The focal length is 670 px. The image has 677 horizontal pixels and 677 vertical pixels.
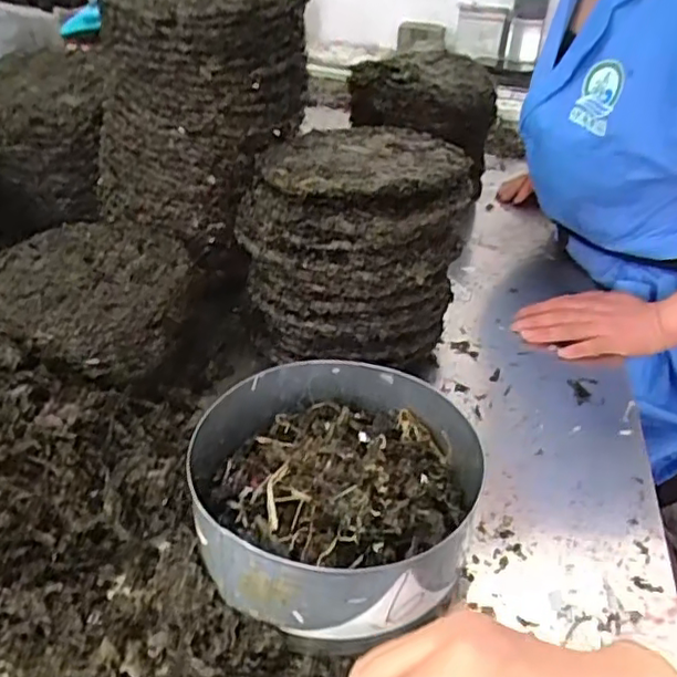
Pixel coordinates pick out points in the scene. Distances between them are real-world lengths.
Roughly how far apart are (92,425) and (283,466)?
0.154 m

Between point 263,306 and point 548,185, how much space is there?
44.3cm

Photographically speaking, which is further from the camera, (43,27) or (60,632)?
(43,27)

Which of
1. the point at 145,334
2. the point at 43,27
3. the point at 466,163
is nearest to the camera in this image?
the point at 145,334

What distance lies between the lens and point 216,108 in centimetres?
65.7

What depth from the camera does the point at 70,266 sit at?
2.120 feet

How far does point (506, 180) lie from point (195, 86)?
2.508 feet

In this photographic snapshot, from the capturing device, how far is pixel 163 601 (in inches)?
16.90

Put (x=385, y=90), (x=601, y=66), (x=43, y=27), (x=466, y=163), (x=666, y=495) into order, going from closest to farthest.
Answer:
(x=466, y=163) → (x=601, y=66) → (x=666, y=495) → (x=385, y=90) → (x=43, y=27)

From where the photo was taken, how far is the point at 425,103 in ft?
3.312

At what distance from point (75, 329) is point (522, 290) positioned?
566mm

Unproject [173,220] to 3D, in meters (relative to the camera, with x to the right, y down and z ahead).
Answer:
(-0.178, -0.127, 0.724)

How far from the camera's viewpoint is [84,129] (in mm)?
784

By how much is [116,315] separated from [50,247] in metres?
0.154

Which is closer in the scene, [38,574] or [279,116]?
[38,574]

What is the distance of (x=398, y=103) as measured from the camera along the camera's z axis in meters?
1.018

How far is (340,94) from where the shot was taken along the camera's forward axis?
164.2cm

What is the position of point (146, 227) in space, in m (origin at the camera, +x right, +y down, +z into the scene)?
(-0.205, -0.119, 0.719)

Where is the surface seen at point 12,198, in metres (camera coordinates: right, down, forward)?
(-0.410, -0.176, 0.848)

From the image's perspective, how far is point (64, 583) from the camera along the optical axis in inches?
17.40

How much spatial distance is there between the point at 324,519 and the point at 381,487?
52mm

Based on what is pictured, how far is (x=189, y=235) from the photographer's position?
2.399 feet

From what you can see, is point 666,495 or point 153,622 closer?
point 153,622
